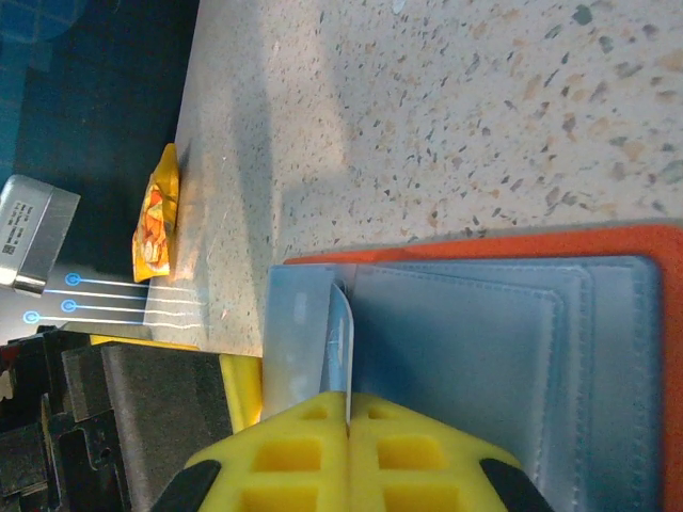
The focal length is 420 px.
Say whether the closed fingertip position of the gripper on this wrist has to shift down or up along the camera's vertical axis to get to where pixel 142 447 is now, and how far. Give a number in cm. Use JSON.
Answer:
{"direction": "down", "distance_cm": 2.3}

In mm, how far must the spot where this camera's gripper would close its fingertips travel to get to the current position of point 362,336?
31

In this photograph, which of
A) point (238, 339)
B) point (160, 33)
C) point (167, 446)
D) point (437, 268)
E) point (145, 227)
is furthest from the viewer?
point (160, 33)

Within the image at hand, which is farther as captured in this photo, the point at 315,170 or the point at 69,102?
the point at 69,102

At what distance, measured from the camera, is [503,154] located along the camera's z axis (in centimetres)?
9.3

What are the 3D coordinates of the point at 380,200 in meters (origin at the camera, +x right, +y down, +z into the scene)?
(0.012, -0.019, 0.130)

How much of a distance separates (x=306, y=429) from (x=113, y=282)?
599 millimetres

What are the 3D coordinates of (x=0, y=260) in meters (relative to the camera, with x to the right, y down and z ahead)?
(-0.126, 0.000, 0.152)

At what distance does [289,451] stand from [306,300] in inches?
3.15

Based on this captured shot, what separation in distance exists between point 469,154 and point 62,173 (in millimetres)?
588

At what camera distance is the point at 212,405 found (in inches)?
5.63

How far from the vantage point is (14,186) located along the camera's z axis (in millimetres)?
160

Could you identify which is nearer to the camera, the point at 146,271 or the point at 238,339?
the point at 238,339

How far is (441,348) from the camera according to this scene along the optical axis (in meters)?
0.096

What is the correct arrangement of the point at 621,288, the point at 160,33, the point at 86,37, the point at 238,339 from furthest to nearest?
the point at 160,33 > the point at 86,37 > the point at 238,339 > the point at 621,288

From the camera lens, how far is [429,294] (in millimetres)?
102

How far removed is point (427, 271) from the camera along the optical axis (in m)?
0.103

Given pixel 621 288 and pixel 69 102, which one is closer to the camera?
pixel 621 288

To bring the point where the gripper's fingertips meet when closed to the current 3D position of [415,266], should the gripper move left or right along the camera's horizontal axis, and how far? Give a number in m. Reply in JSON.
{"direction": "right", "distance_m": 0.017}

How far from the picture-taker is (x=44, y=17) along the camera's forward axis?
49.8 centimetres

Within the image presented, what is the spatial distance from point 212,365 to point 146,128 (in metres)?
0.529

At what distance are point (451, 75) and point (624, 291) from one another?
72 mm

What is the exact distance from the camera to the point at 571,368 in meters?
0.071

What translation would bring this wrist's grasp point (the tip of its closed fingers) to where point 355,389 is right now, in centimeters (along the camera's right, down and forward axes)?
(0.2, 0.3, 2.8)

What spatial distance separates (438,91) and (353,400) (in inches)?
3.30

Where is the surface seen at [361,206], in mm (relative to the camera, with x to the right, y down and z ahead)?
(6, -18, 139)

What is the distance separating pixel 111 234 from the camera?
571 millimetres
